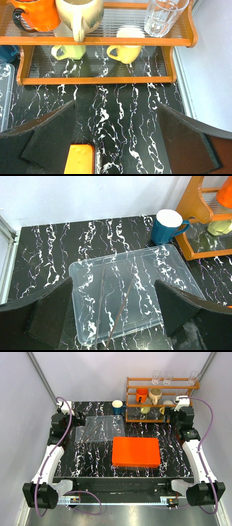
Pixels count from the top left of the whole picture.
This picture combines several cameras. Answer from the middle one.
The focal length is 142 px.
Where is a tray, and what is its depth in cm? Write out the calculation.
Position in the image: (174, 270)
Edge pixels: (128, 252), (143, 329)
Size in the image = sqrt((143 - 128)^2 + (329 - 252)^2) = 78 px
Physical size: about 25.3 cm
Depth = focal length * physical size / size in the image = 142 * 25.3 / 78 = 46.1 cm
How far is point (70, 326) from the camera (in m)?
0.380
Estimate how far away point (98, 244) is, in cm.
52.2
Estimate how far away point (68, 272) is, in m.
0.459
